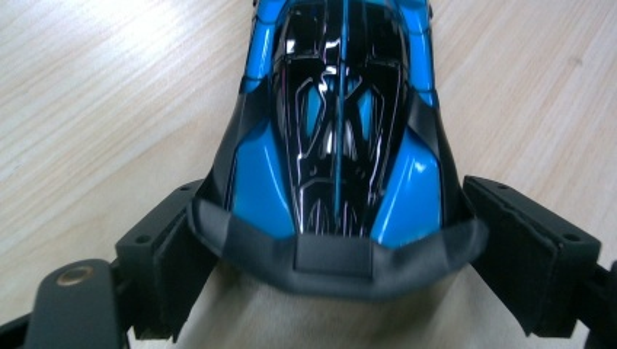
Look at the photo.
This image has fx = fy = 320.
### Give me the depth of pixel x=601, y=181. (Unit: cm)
Close to 11.4 cm.

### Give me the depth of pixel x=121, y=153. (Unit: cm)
Close to 11.7 cm.

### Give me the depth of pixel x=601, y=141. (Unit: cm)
Close to 12.1 cm.

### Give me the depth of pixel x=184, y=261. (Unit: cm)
Close to 7.0 cm.

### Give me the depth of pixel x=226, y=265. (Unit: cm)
Close to 10.2 cm.

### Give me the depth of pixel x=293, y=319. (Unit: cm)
Close to 9.5 cm.

